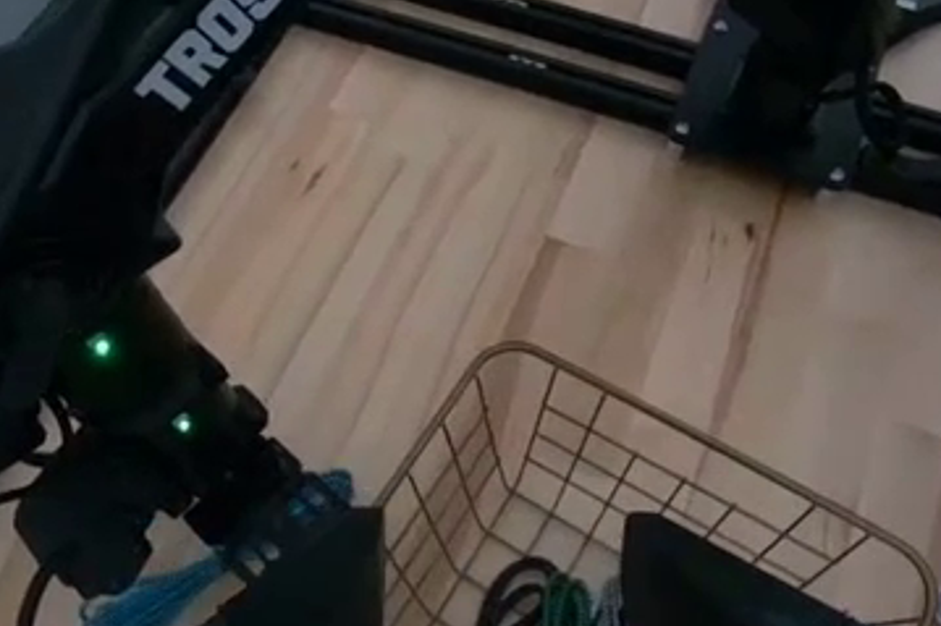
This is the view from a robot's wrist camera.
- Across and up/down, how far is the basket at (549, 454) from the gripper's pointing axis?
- Right 2.1 inches, down 5.6 inches
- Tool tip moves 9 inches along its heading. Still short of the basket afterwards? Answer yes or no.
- Yes
